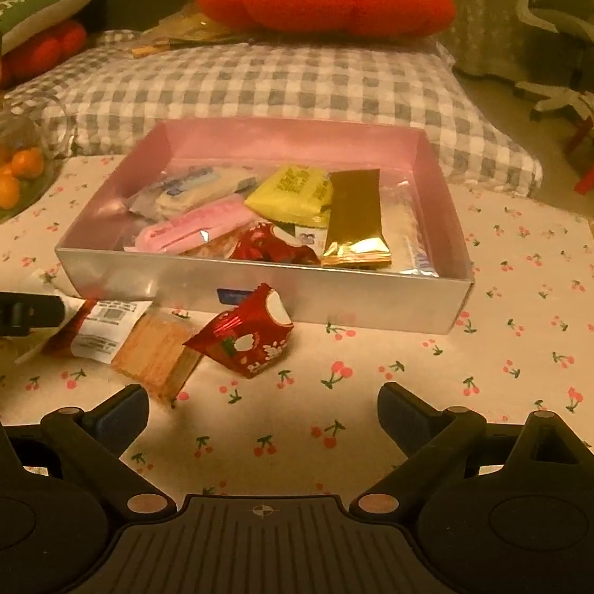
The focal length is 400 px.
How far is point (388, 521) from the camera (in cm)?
5.2
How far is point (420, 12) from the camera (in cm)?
37.3
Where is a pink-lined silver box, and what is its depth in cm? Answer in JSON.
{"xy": [378, 299], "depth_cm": 20.7}
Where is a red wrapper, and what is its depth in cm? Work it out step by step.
Pixel: (246, 338)
Edge pixels: (215, 360), (285, 311)
Apparent size = √((285 - 215)² + (360 - 311)²) = 85 px
Real size ≈ 4.1 cm
Distance = focal length · real size / apparent size = 400 · 4.1 / 85 = 19.3 cm
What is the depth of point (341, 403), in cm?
19.6
